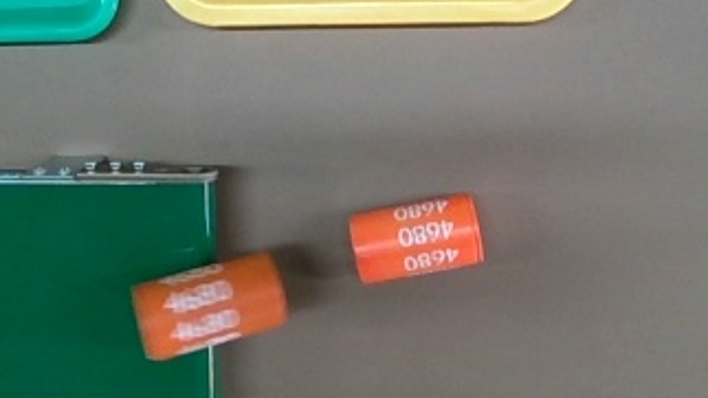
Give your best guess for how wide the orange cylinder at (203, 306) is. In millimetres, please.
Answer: Around 44 millimetres.
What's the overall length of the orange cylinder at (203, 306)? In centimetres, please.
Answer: Around 9 centimetres.
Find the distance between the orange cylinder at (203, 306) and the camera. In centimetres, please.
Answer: Around 49 centimetres.
